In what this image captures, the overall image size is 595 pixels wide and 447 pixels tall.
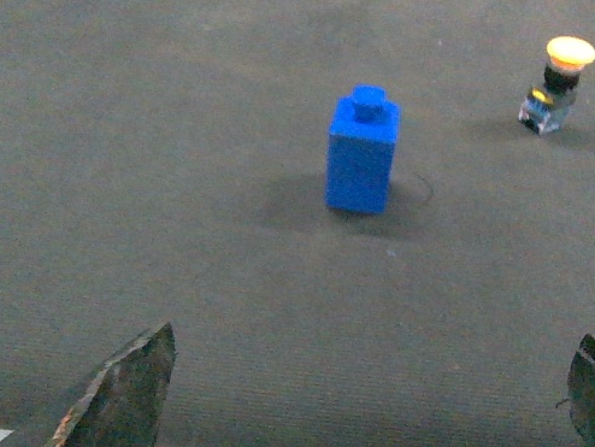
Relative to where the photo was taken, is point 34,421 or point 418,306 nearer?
point 34,421

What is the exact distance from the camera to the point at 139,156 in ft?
1.413

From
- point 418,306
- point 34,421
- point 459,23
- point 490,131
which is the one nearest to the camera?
point 34,421

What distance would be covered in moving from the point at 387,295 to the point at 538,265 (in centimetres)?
11.6

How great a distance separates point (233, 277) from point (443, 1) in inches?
22.07

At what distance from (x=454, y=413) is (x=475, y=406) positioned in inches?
0.52

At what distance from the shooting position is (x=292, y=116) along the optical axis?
47.3cm

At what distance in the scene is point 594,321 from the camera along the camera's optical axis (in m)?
0.304

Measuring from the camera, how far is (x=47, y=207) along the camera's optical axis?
0.385 m

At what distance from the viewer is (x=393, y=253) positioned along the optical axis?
348 millimetres

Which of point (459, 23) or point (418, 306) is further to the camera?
point (459, 23)

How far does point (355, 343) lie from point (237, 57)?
15.14 inches

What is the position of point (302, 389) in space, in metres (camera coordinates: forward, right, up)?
(0.281, 0.003, -0.097)

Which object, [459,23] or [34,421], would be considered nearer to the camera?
[34,421]

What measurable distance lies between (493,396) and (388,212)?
15.7 cm

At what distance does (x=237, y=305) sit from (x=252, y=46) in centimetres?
36.9

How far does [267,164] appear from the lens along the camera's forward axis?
1.380ft

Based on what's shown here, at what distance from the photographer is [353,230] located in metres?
0.364

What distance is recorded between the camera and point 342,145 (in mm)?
335

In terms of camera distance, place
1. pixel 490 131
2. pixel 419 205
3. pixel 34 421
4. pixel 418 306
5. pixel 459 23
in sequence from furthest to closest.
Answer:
pixel 459 23 > pixel 490 131 > pixel 419 205 > pixel 418 306 > pixel 34 421

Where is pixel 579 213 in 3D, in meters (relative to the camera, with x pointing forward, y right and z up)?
(0.373, 0.225, 0.008)

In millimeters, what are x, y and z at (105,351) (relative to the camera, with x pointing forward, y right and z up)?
(298, -115, -77)

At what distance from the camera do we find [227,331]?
307mm
